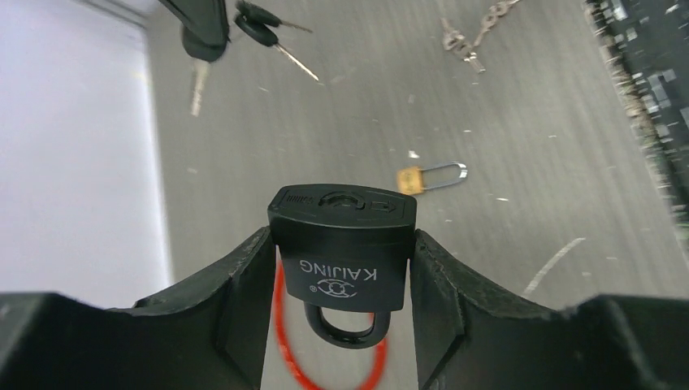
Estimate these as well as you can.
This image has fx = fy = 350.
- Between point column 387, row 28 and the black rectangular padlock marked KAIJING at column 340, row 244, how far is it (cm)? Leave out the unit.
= 37.3
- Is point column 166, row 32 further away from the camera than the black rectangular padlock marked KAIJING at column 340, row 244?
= Yes.
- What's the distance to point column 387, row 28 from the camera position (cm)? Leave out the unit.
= 42.3
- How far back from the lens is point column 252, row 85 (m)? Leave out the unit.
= 0.551
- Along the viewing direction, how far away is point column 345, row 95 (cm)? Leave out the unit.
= 45.0
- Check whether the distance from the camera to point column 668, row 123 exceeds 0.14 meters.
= Yes.
